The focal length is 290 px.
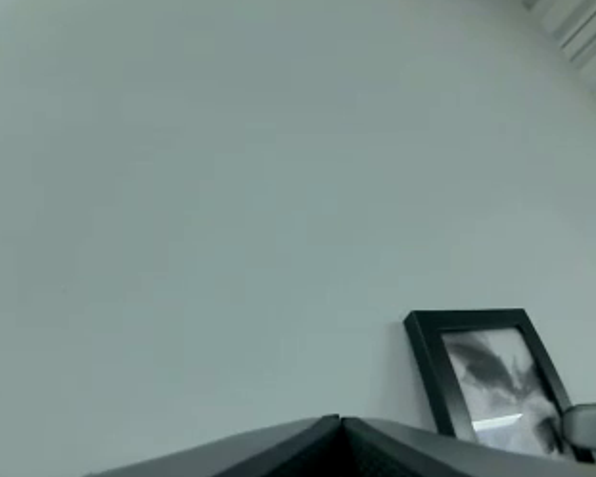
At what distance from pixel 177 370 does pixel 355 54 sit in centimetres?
35.4

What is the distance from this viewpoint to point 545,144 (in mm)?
338

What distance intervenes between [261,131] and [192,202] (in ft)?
0.268

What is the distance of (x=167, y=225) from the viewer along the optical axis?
0.594 feet

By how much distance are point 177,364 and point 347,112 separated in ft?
0.800

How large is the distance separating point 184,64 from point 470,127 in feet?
1.013

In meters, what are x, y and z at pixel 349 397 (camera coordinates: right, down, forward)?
(0.029, 0.095, 0.154)

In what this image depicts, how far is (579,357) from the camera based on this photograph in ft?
0.644

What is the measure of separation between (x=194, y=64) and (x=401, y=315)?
0.282 m

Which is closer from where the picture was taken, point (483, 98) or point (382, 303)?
point (382, 303)

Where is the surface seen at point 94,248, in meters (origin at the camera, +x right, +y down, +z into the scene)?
(-0.128, 0.003, 0.167)

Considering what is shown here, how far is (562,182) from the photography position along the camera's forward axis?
309mm

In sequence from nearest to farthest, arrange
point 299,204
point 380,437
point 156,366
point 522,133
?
point 380,437 → point 156,366 → point 299,204 → point 522,133

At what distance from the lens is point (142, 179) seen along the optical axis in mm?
192

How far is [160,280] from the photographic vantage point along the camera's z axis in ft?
0.542

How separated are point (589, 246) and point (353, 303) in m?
0.356

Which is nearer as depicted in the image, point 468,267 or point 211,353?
point 211,353

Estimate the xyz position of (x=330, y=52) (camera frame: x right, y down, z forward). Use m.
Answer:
(0.032, -0.209, 0.299)

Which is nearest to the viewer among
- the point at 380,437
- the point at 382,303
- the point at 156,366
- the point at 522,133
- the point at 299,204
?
the point at 380,437

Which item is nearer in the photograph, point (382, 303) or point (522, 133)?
point (382, 303)

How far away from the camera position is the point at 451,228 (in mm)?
223

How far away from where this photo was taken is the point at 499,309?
18.8 centimetres

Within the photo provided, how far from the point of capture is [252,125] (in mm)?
229
